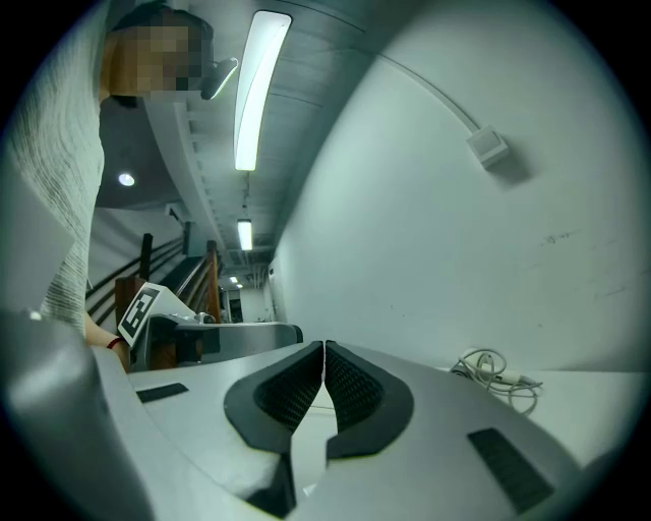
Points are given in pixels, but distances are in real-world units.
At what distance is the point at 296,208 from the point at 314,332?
1353 millimetres

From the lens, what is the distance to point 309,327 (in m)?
1.56

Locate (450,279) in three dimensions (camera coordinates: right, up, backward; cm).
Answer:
(38.3, -4.9, -39.5)

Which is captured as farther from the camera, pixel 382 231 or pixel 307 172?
pixel 307 172

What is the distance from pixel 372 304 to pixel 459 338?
40.6 centimetres

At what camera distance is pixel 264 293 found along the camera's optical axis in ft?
12.52

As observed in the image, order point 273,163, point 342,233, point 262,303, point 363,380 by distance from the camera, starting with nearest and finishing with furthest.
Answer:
point 363,380 → point 342,233 → point 273,163 → point 262,303

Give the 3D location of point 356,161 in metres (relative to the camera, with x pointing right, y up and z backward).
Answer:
(0.164, 0.548, -0.722)

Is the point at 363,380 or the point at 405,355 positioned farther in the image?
the point at 405,355

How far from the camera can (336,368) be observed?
3.58 inches

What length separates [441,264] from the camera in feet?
1.37

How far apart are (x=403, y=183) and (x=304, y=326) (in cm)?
167.6

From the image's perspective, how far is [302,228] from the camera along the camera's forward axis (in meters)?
1.52

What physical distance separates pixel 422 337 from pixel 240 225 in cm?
234.2

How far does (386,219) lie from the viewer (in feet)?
1.99

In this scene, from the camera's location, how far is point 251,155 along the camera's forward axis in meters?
1.00

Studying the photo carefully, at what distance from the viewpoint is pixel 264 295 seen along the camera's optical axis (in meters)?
3.84

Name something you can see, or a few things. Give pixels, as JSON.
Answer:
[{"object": "cord", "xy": [493, 371]}]
